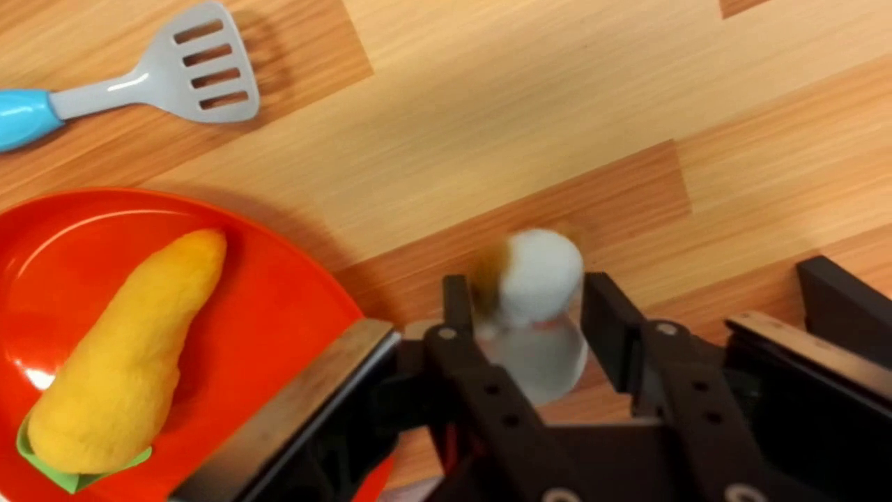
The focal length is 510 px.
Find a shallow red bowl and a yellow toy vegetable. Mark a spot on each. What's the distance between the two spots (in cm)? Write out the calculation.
Shallow red bowl: at (265, 313), depth ≈ 20.6 cm
Yellow toy vegetable: at (122, 362), depth ≈ 17.7 cm
Offset across the image ≈ 4.1 cm
Depth offset = 20.6 − 17.7 = 2.9 cm
Straight-line distance = √(offset across the image² + depth offset²) = √(4.1² + 2.9²) = 5.0 cm
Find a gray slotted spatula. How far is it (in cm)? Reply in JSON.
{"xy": [125, 90], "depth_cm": 17.2}
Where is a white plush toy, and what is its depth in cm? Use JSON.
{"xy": [541, 275], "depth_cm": 16.0}
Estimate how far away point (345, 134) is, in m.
0.18
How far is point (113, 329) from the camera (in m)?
0.17
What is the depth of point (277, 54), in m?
0.17
